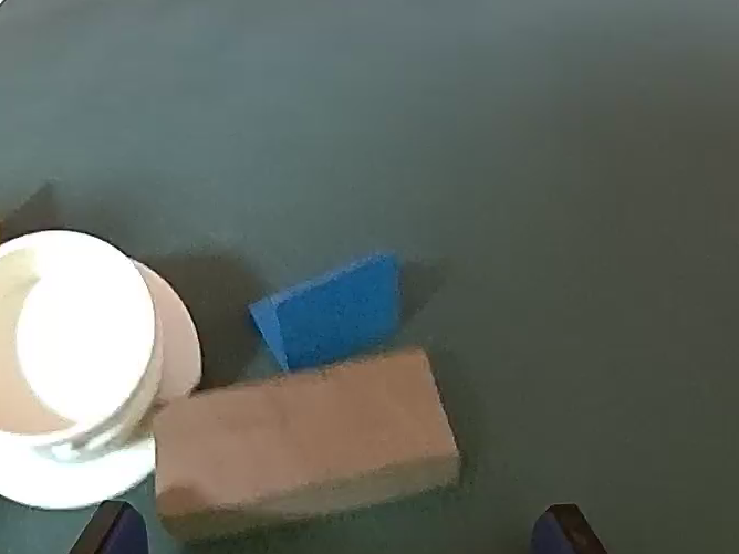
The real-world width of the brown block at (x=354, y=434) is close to 30 mm.
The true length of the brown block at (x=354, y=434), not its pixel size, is 59 mm.
